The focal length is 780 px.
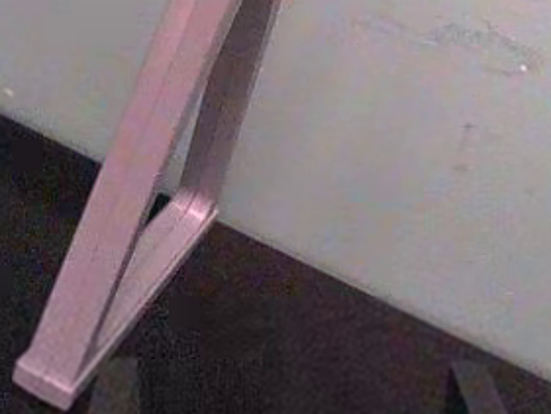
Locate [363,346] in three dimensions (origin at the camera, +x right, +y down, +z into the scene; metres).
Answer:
(0.045, 0.071, 0.405)

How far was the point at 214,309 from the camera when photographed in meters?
0.384

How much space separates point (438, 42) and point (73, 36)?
204 mm

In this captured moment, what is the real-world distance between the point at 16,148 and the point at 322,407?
222mm

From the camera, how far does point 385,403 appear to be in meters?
0.375

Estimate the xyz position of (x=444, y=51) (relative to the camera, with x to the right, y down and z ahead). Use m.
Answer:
(0.084, -0.078, 0.384)

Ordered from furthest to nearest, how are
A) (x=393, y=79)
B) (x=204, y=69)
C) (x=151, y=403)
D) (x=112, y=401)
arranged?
(x=393, y=79) → (x=151, y=403) → (x=204, y=69) → (x=112, y=401)

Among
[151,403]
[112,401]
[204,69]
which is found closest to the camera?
[112,401]

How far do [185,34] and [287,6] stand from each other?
0.478ft

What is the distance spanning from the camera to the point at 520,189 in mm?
404

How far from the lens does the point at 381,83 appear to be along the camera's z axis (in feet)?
1.309

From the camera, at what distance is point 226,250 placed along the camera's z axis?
1.405 feet

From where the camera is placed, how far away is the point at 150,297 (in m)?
0.360

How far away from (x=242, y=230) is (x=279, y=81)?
0.305ft

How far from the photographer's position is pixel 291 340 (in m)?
0.387

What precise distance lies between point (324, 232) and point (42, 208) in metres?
0.155

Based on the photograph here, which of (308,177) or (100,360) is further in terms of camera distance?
(308,177)

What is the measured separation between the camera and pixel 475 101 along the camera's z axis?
1.281 ft

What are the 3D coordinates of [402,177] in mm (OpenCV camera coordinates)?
(68, -16, 417)

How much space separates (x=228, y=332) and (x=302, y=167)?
0.344 ft

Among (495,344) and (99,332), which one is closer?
(99,332)

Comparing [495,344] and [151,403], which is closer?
[151,403]

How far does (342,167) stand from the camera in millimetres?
424
